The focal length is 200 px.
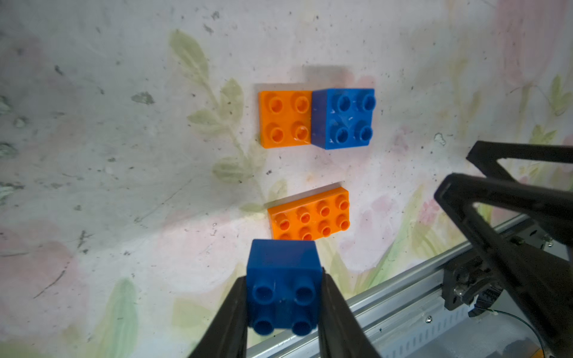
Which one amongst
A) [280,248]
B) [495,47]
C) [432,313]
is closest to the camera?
[280,248]

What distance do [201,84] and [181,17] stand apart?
30mm

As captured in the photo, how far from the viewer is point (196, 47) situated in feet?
0.35

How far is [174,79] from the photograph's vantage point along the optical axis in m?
0.11

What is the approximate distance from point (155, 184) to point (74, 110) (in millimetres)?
49

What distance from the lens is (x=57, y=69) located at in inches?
3.66

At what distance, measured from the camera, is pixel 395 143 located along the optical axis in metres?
0.17

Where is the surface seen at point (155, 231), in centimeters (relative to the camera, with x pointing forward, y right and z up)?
(12.7, -8.0, -3.4)

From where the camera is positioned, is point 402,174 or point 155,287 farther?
point 402,174

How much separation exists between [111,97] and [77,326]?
0.447 ft

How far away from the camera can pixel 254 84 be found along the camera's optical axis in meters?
0.12

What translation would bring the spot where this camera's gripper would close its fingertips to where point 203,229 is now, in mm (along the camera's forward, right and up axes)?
(41, -54, 15)

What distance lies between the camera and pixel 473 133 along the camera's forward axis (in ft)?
0.66

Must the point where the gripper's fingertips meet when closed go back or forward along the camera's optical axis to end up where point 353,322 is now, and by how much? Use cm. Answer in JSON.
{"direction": "back", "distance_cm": 2.9}

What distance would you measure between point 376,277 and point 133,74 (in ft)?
0.84

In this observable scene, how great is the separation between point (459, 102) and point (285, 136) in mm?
173

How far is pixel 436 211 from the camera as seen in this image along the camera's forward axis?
21.5cm

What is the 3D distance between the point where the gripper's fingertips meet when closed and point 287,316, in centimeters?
1.2

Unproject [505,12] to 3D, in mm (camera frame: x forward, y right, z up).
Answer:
(172, 191, 130)

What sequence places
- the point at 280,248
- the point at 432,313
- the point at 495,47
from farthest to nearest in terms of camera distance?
the point at 432,313 → the point at 495,47 → the point at 280,248

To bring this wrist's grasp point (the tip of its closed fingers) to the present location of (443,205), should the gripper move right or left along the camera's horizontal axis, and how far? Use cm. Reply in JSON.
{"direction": "right", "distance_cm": 8.3}

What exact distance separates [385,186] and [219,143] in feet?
0.48

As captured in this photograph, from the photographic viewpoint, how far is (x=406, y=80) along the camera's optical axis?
157 mm

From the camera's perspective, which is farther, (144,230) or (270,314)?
(144,230)

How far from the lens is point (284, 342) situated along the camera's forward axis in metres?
0.19

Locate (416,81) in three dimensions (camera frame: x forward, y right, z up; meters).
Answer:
(0.161, 0.108, 0.070)

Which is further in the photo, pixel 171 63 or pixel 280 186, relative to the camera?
pixel 280 186
